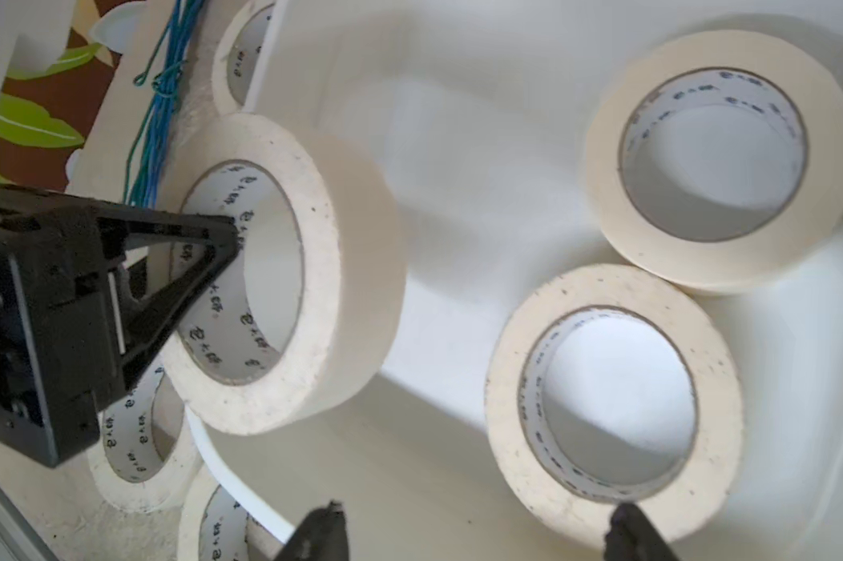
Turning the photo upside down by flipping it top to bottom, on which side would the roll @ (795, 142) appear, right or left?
right
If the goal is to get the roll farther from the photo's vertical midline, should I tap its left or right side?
left
